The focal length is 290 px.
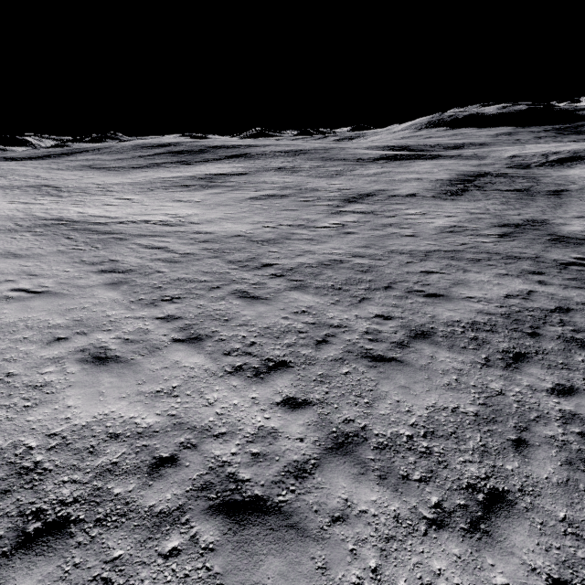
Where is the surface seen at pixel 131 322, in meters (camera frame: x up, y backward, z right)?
(-0.75, -7.38, -4.07)

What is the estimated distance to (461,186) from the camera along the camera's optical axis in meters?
27.2

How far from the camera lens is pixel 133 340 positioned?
6.73 meters

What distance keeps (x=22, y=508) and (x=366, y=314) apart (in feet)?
25.2

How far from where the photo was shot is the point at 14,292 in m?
8.05

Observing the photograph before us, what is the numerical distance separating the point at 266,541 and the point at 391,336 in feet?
17.5

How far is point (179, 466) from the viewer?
4.28 m

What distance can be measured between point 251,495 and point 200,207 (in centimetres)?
2091

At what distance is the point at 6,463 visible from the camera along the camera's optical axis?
158 inches

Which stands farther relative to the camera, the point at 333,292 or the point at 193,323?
the point at 333,292

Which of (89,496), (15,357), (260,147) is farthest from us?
(260,147)

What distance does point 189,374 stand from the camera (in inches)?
235

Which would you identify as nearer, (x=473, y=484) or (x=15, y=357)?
(x=473, y=484)

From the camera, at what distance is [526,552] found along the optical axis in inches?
148

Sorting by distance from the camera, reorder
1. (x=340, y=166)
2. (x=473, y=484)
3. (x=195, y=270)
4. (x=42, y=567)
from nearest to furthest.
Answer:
(x=42, y=567), (x=473, y=484), (x=195, y=270), (x=340, y=166)

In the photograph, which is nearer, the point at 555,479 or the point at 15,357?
the point at 555,479

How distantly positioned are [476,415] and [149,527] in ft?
18.5

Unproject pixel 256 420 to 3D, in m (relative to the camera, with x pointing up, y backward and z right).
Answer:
(-2.24, -5.14, -0.63)

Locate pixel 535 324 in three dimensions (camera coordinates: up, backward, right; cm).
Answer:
(-90, -834, 692)

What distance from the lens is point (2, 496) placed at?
12.1 ft

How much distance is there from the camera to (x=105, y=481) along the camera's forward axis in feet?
13.1

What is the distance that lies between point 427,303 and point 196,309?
276 inches

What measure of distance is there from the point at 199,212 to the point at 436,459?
19259 millimetres
